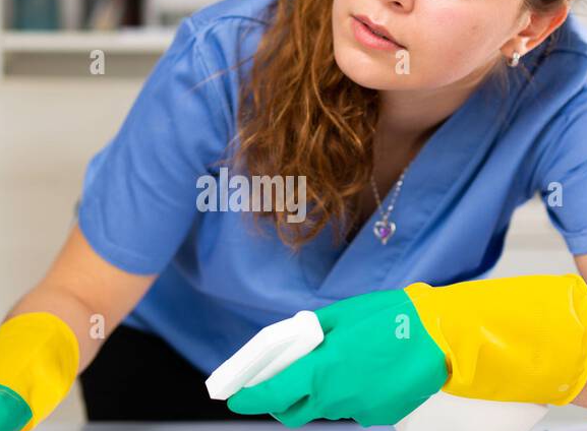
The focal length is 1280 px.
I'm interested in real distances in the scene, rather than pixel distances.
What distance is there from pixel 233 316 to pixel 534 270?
45.7 inches

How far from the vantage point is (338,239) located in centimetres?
130

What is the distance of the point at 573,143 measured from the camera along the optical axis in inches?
48.6

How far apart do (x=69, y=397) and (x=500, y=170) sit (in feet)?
2.60

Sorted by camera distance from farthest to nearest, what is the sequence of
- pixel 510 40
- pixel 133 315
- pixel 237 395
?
pixel 133 315 → pixel 510 40 → pixel 237 395

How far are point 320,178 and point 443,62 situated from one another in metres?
0.17

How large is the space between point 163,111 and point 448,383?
44 centimetres

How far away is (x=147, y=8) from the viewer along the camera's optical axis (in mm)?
2781

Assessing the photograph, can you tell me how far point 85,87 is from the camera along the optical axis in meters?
1.82

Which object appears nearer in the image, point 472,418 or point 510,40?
point 472,418

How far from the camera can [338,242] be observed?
4.30 ft

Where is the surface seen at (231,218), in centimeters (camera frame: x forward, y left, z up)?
(128, 6, 0)

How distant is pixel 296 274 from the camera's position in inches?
51.5

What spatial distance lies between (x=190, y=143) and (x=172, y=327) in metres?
0.35

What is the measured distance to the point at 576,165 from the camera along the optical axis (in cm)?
123

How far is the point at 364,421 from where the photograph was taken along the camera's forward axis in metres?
0.93

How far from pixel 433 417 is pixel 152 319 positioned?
62 cm

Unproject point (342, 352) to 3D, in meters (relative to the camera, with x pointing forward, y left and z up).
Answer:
(0.90, -0.03, -0.10)

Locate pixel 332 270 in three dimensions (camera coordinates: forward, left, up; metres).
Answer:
(1.31, -0.04, -0.06)

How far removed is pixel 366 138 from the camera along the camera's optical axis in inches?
49.5

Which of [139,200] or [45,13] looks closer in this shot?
[139,200]

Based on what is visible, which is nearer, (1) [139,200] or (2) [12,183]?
(1) [139,200]

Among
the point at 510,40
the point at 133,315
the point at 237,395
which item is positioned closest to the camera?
the point at 237,395
